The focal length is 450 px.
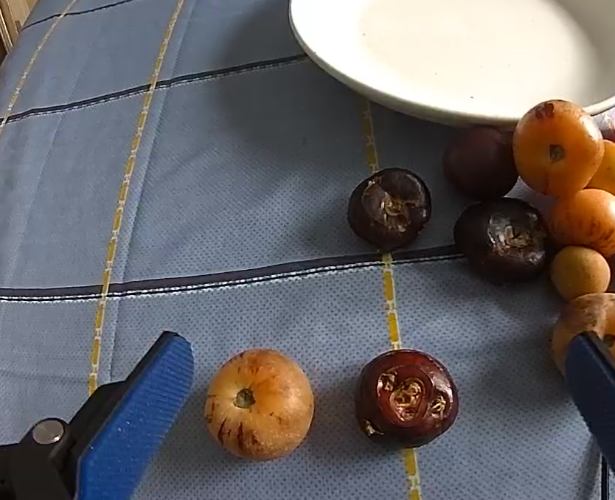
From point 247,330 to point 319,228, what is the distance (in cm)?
6.4

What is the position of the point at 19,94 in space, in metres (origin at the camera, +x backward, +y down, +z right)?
(-0.346, -0.135, -0.277)

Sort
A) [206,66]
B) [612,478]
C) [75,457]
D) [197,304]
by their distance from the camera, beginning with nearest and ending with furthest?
1. [75,457]
2. [612,478]
3. [197,304]
4. [206,66]

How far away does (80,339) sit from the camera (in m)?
0.228

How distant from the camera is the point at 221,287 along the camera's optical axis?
23.0cm

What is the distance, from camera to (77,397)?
8.35 inches

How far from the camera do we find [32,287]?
0.816ft

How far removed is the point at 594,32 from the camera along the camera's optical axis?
0.258 metres

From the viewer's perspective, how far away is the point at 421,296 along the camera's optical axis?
20.8 cm

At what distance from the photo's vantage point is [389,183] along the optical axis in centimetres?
21.6

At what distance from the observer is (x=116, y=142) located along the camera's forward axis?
29.4cm

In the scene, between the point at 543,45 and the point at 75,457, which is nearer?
the point at 75,457

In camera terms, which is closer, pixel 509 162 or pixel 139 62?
pixel 509 162

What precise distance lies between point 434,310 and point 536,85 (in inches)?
6.39

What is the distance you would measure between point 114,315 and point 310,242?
0.378 ft

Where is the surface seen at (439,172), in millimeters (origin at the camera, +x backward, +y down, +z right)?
(-238, -42, 72)

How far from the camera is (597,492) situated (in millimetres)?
147

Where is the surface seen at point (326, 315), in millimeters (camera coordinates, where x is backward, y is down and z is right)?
(-212, 31, 8)

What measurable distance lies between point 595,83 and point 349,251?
7.61 inches

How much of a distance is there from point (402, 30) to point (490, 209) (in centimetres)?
16.5

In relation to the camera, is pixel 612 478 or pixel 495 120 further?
pixel 495 120

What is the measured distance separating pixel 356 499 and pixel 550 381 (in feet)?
0.327

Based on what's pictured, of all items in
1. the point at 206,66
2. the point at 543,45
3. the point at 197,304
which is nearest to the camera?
the point at 197,304
